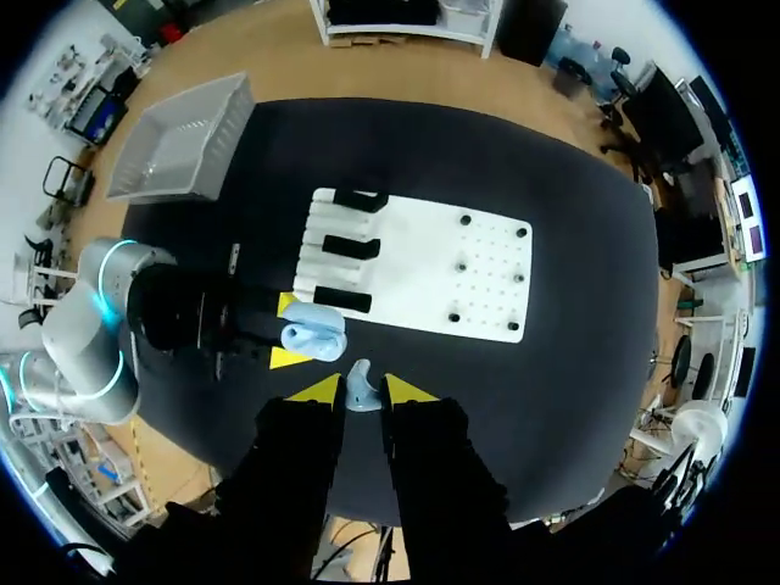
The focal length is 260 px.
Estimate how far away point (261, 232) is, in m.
0.331
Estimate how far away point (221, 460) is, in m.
0.308
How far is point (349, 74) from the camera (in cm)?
118.0
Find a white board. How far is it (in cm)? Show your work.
Pixel: (440, 268)
Opposite edges: (405, 326), (426, 201)
Size in pixels = √((426 - 405)² + (326 - 201)²) = 127 px
Actual size ≈ 15.7 cm
Depth = focal length · actual size / size in pixels = 260 · 15.7 / 127 = 32.1 cm
